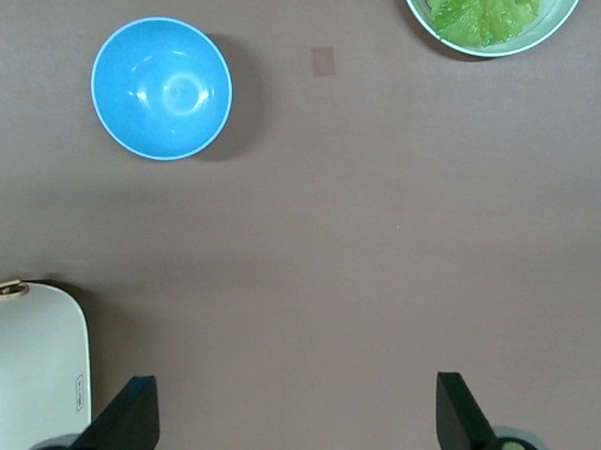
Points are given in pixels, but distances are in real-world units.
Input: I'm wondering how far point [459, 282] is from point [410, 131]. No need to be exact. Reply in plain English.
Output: The real-world distance between point [410, 131] and point [459, 282] is approximately 0.18 m.
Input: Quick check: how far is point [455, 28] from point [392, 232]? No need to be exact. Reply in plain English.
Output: In the real scene, point [455, 28] and point [392, 232] are separated by 0.23 m, point to point.
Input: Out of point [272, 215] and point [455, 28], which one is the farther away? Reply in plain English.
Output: For point [272, 215] versus point [455, 28], the deeper object is point [272, 215].
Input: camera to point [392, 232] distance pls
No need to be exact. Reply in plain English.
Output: Point [392, 232] appears at a camera distance of 0.53 m.
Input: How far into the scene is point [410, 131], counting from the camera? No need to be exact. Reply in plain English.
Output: In camera coordinates, point [410, 131] has a depth of 0.51 m.
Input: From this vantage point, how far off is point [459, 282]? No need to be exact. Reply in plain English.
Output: The distance from the camera to point [459, 282] comes out to 0.54 m.
